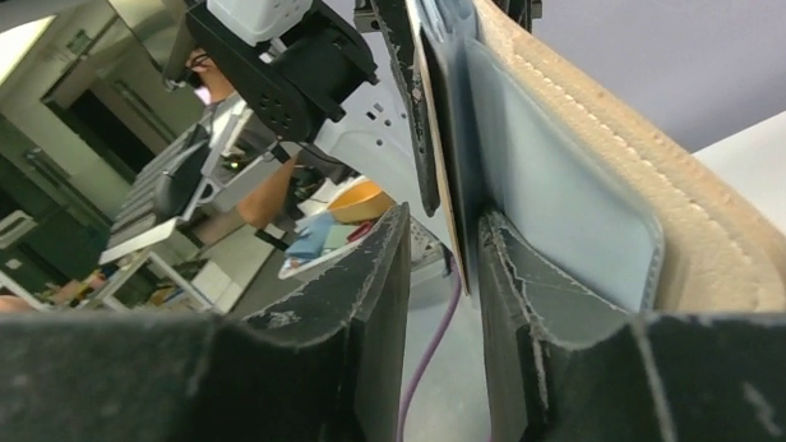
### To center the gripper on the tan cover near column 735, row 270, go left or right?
Right.

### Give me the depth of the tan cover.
About 2.8 in.

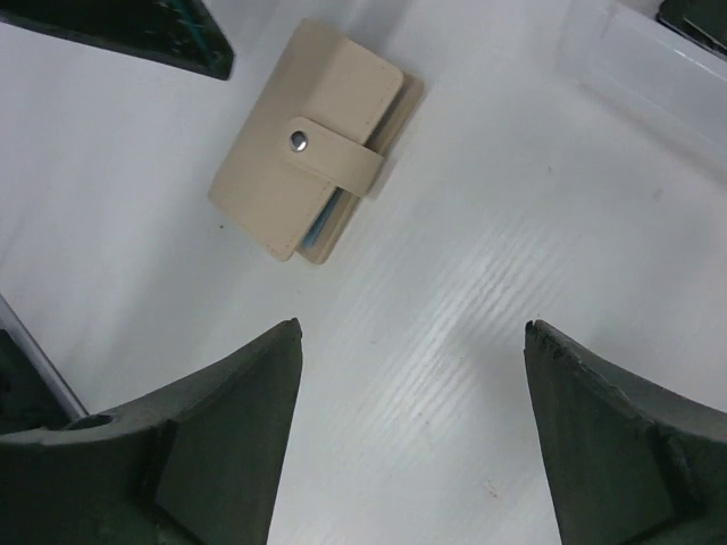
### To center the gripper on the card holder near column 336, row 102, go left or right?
Left.

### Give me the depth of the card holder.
About 8.9 in.

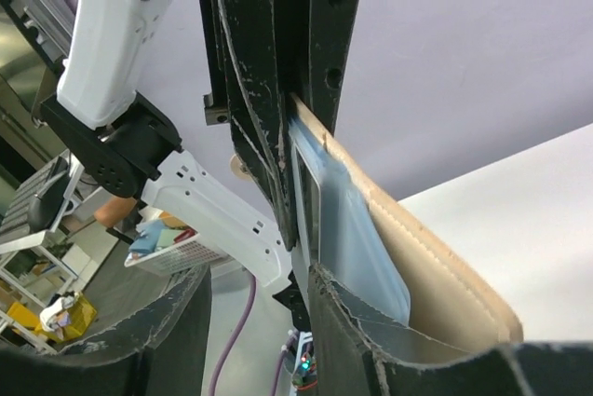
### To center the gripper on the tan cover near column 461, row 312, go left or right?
Right.

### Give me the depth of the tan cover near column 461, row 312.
About 3.9 in.

